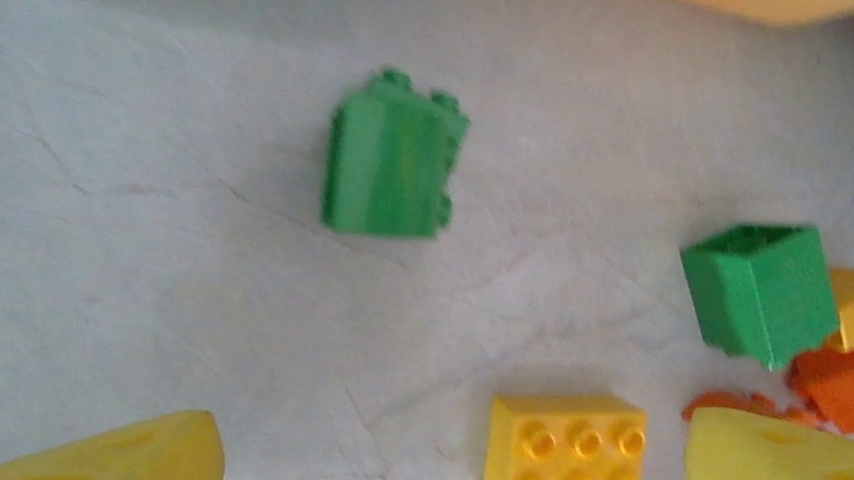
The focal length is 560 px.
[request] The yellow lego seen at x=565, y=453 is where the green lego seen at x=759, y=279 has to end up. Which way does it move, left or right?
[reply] left
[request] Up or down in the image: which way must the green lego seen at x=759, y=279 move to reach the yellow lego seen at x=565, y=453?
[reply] down
